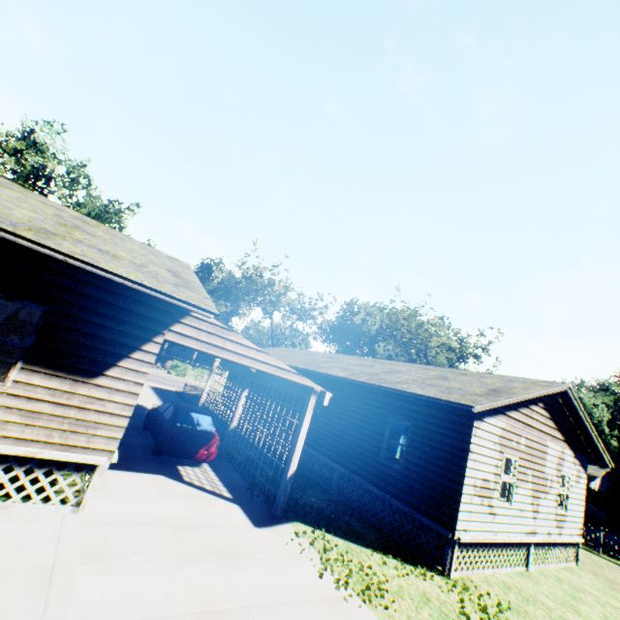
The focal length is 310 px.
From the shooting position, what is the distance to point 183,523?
6.91m

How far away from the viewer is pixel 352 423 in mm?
13000

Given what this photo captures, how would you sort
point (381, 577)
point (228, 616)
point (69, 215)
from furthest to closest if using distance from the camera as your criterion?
point (69, 215)
point (381, 577)
point (228, 616)

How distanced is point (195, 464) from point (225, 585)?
19.7 feet

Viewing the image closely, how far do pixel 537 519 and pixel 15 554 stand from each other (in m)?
14.9

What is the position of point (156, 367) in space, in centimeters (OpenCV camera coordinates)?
(-2224, 835, 4491)

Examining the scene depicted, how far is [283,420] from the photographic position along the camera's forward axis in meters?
17.0

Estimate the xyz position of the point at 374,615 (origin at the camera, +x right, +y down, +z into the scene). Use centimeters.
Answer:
(122, 578, 586)

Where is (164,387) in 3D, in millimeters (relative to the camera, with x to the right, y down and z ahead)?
(-12456, 6662, 26484)

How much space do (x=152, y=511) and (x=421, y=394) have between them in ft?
25.1

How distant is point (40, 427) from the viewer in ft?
19.0

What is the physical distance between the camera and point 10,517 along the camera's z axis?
17.7ft

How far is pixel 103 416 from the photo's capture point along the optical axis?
6344mm

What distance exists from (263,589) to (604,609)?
11497 millimetres

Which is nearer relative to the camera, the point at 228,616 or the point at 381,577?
the point at 228,616

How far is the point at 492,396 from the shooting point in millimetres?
9281

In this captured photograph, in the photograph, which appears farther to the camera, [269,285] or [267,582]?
[269,285]

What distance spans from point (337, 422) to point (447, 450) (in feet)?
16.9

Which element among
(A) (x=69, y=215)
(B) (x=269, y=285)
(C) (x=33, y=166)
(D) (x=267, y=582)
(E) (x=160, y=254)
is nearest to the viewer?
(D) (x=267, y=582)

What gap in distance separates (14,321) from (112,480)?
9799 millimetres

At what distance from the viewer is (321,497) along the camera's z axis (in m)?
11.6

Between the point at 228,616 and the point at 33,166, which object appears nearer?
the point at 228,616

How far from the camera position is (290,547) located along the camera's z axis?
24.0 ft
